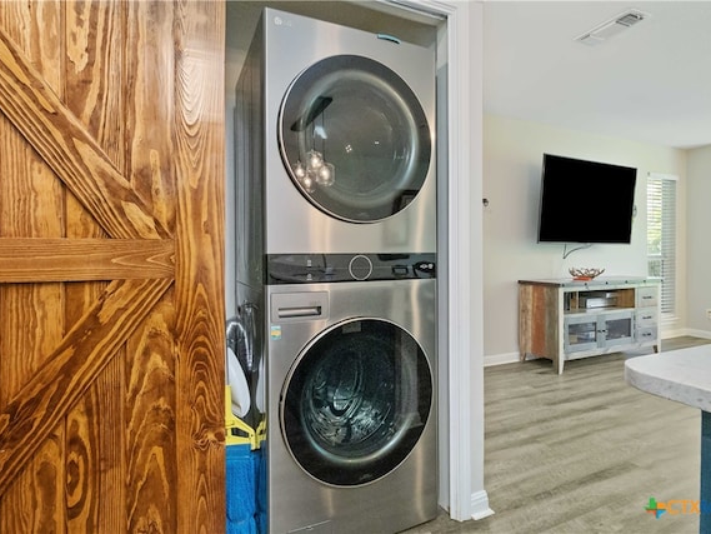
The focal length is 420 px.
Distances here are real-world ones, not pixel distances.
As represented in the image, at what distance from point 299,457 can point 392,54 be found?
4.85 feet

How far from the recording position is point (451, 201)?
168cm

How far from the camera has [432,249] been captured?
1.64 meters

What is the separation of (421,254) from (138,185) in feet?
3.25

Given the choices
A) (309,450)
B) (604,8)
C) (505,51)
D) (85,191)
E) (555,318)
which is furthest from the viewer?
(555,318)

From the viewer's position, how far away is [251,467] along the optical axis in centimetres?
152

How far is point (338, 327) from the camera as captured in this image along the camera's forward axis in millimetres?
1456

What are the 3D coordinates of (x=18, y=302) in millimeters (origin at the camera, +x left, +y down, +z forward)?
(831, 86, 1019)

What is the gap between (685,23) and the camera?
2541 mm

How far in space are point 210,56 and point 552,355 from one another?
12.5 feet

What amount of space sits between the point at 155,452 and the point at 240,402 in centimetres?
64

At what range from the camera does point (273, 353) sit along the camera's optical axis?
137cm

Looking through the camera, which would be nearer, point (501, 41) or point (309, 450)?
point (309, 450)

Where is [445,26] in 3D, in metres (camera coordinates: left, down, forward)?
(-0.36, -0.97, 1.70)

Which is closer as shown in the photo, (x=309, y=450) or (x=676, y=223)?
(x=309, y=450)

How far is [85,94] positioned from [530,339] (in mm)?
4143

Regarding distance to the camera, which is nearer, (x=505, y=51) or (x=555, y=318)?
(x=505, y=51)

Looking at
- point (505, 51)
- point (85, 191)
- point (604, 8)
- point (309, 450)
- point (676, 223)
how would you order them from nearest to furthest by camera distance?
point (85, 191)
point (309, 450)
point (604, 8)
point (505, 51)
point (676, 223)

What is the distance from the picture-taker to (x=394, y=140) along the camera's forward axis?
158 centimetres

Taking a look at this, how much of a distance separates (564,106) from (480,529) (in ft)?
12.3

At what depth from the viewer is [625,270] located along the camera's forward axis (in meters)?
5.21

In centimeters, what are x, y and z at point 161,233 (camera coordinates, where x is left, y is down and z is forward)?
(54, -9, 116)

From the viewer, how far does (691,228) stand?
5678 millimetres
